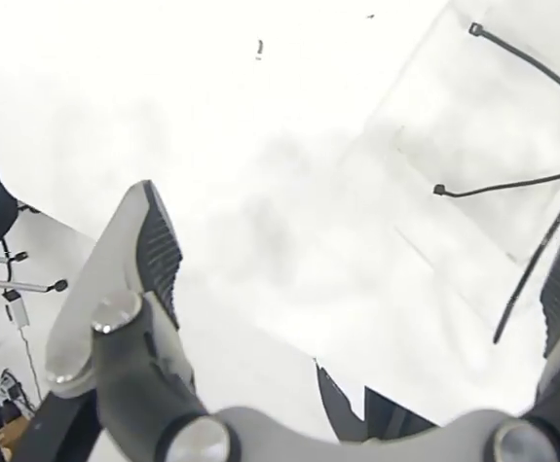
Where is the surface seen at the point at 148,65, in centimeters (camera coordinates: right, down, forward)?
(-9.1, -12.0, 31.5)

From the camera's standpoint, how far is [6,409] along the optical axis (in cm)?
423.8

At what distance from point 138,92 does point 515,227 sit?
10.99 inches

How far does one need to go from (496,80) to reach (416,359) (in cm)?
17.3

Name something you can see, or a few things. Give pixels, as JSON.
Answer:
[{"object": "clear plastic sheet", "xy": [434, 118]}]

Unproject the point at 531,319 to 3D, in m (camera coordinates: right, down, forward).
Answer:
(0.121, 0.043, 0.199)

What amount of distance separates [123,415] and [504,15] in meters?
0.17

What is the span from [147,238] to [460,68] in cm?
14.0

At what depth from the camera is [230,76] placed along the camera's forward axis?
0.866 feet

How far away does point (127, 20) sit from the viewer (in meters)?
0.31

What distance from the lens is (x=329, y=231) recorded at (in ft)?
0.86

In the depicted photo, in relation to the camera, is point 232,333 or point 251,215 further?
point 232,333

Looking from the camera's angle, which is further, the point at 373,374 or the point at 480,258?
the point at 373,374

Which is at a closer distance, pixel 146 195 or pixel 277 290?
pixel 146 195

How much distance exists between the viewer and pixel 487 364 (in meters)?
0.23

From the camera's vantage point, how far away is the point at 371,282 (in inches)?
10.22

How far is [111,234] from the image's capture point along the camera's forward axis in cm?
10.7

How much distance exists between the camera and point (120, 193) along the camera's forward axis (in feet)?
1.36
